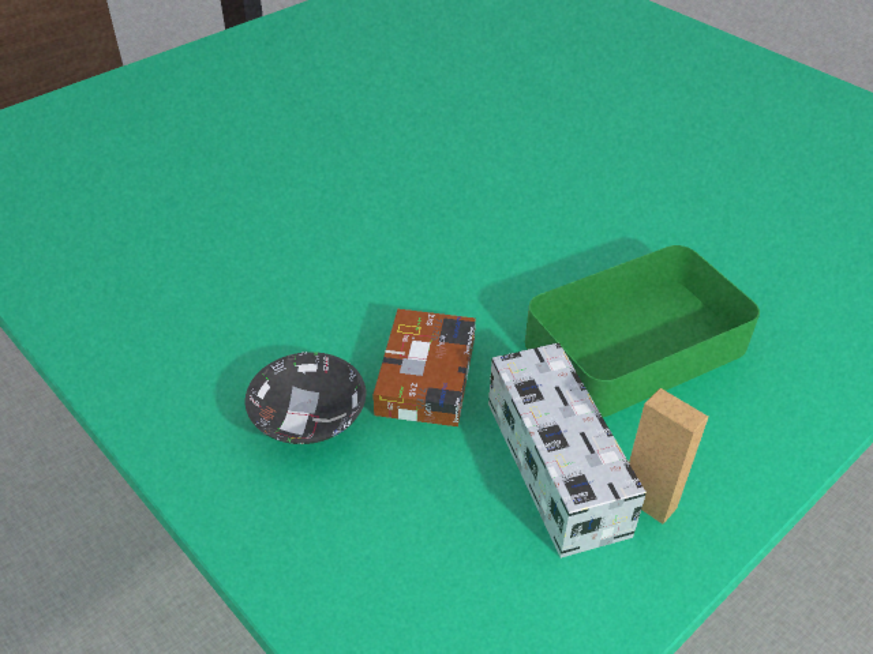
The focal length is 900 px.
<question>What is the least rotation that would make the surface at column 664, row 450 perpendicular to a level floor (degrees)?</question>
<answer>Approximately 0 degrees</answer>
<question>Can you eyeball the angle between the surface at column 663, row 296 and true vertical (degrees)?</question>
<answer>Approximately 90 degrees</answer>
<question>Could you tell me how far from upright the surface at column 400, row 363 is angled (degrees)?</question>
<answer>Approximately 90 degrees</answer>
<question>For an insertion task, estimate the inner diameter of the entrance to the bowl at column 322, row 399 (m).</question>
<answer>Approximately 0.106 metres</answer>
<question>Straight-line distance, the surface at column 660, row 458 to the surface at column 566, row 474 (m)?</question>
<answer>Approximately 0.080 metres</answer>
